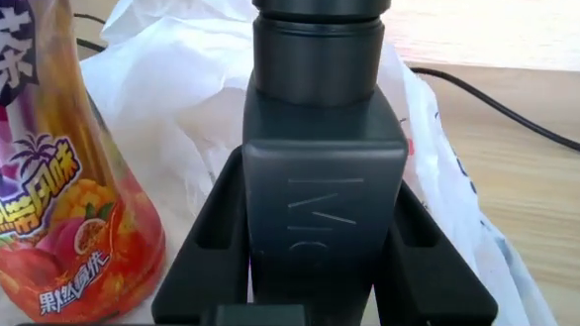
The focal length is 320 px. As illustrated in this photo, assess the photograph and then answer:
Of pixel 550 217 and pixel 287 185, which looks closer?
pixel 287 185

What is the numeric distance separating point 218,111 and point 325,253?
0.162 m

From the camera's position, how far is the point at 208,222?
0.285ft

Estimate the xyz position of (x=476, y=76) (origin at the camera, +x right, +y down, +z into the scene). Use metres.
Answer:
(0.177, -0.082, 0.311)

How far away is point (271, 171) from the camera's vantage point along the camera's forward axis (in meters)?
0.067

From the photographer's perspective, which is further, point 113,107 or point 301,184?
point 113,107

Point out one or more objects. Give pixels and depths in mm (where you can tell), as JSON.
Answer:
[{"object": "bag", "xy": [194, 74], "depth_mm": 205}, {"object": "bottle", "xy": [46, 193]}]

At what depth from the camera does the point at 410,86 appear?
159 millimetres

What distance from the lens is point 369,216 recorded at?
7.6 centimetres

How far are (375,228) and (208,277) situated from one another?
4.0 cm

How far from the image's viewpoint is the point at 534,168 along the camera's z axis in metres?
0.206

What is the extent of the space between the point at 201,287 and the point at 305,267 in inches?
1.14

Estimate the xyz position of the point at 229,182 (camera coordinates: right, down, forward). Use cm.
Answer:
(-1.9, 0.6, 10.0)

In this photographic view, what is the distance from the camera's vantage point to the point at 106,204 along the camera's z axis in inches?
4.35

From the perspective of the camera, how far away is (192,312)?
2.48 inches

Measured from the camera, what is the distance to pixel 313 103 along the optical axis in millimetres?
74

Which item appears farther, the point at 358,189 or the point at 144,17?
the point at 144,17

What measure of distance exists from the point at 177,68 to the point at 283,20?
0.151m
